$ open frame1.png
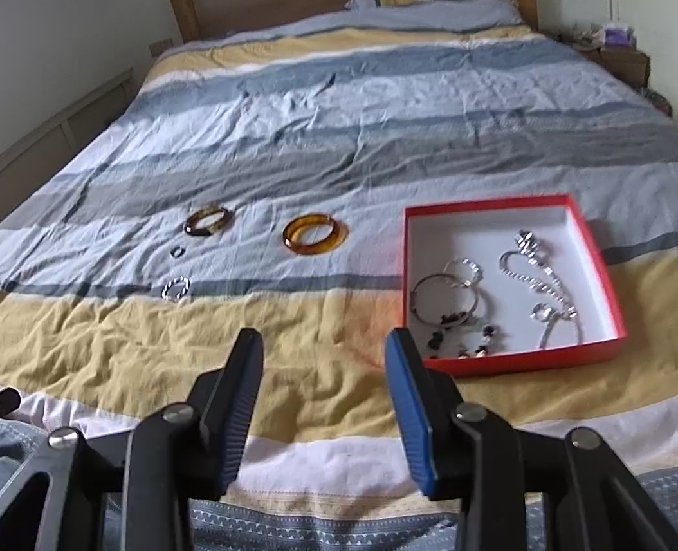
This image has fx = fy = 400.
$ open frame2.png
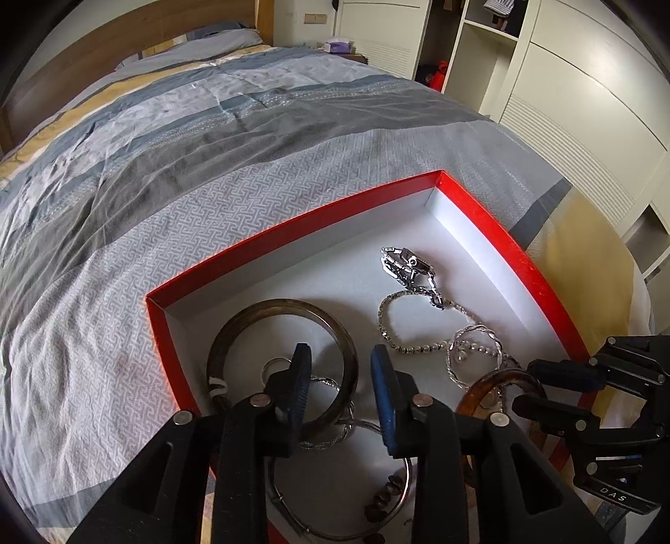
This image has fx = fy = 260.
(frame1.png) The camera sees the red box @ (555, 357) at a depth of 296 millimeters.
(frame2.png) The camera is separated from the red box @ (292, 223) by 129 millimeters.
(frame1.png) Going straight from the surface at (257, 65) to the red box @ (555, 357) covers 1441 millimeters.
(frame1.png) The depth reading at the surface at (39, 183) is 1389 millimeters.
